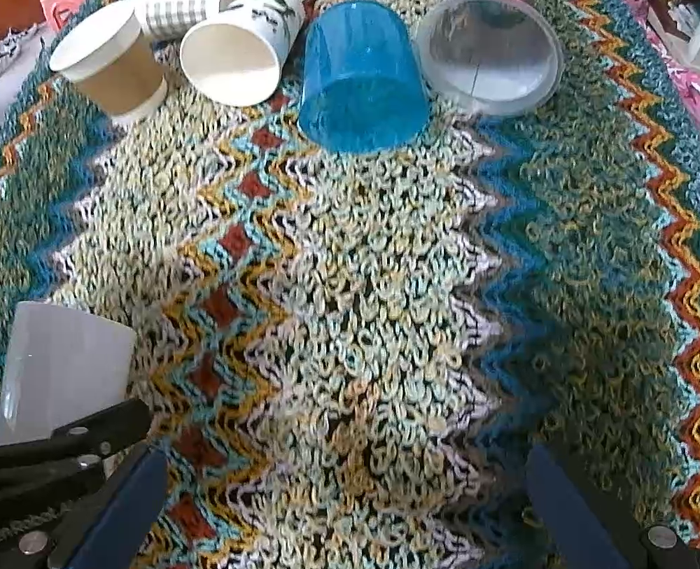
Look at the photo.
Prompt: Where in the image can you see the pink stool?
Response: I can't find the pink stool in this picture.

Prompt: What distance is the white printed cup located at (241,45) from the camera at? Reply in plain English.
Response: The distance between the lens and the white printed cup located at (241,45) is 24.7cm.

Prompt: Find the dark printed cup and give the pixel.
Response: I don't see any dark printed cup in this image.

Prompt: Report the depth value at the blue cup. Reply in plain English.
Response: The blue cup has a depth from the camera of 20.4cm.

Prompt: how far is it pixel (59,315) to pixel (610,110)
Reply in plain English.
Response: Between pixel (59,315) and pixel (610,110), the distance is 36.3cm.

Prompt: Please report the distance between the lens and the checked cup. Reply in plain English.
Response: Measured from the camera, the checked cup is 27.6cm away.

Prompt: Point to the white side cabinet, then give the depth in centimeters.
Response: No white side cabinet in view, so I can't say.

